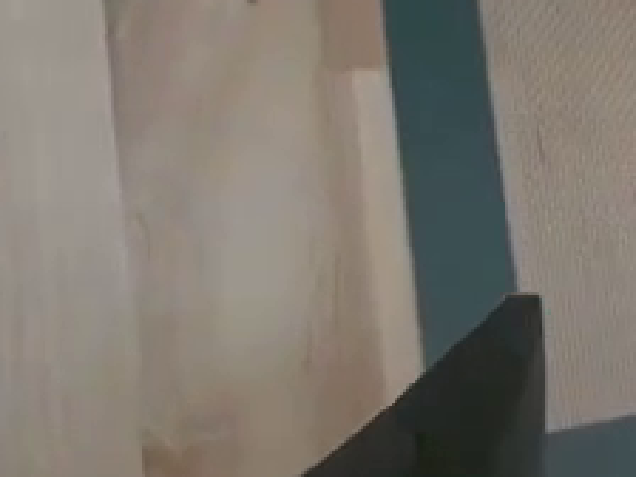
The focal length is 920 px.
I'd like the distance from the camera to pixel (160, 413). The depth is 20.5 centimeters.
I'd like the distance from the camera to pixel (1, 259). The depth is 20.5 centimeters.
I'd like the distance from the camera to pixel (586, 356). The depth is 22.2 centimeters.
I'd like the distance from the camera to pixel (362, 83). The depth is 22.2 centimeters.
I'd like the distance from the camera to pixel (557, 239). The depth is 22.5 centimeters.
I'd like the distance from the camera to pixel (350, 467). The depth is 6.8 centimeters.
